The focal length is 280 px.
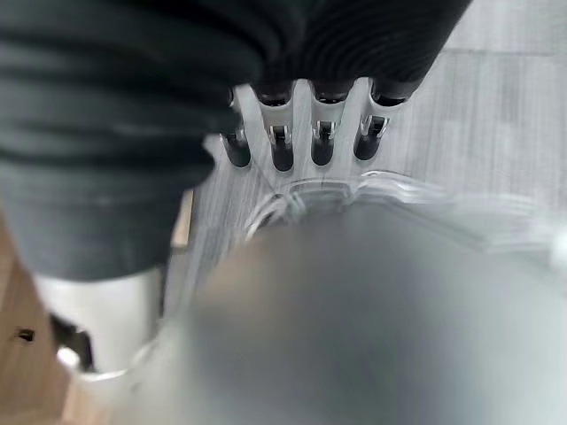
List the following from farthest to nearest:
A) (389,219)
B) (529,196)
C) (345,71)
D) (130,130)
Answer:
(529,196), (389,219), (345,71), (130,130)

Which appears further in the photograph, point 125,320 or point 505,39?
point 505,39

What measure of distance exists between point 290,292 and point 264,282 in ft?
0.04

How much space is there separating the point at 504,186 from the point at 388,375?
65.3cm

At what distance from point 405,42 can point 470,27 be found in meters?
0.84

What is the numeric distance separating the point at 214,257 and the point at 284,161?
17.90 inches

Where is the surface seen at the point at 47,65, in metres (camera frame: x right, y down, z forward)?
(-0.034, -0.024, 0.042)

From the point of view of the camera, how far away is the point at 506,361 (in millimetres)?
117

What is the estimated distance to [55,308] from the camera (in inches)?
3.08

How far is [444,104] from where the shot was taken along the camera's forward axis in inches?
24.34

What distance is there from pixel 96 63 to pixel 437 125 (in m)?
0.72

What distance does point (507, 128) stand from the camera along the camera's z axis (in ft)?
1.94

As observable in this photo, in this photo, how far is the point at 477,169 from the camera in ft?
1.92

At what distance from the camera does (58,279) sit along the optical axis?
68 mm

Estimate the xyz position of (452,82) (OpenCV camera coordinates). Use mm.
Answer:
(403, -321, 624)

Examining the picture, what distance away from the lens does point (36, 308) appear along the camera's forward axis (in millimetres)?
576

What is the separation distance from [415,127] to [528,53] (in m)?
0.31

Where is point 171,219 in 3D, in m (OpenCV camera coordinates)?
(-0.030, -0.002, 0.083)

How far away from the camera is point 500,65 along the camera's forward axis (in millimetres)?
618

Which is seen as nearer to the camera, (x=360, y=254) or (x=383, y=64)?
(x=383, y=64)

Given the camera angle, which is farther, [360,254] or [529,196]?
[529,196]

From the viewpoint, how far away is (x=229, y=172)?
25.65 inches

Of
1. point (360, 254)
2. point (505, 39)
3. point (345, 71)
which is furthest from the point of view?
point (505, 39)
